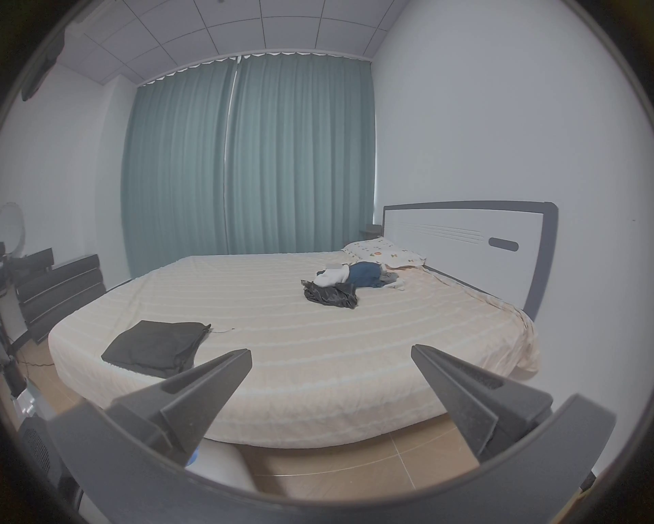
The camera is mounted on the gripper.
Which is further off, pixel (x=212, y=333) or pixel (x=418, y=398)?
Answer: Pixel (x=212, y=333).
Which is further off, pixel (x=257, y=332) or pixel (x=227, y=301)?
Answer: Pixel (x=227, y=301).
Which is further off, pixel (x=476, y=179) or pixel (x=327, y=233)?
Answer: Pixel (x=327, y=233).
Pixel (x=482, y=289) — depth (millimetres)?
Answer: ~676 millimeters.
Please compute the straight-line distance between pixel (x=482, y=289) and pixel (x=418, y=398). Report lengths in millimetres.
Answer: ~663 millimeters.
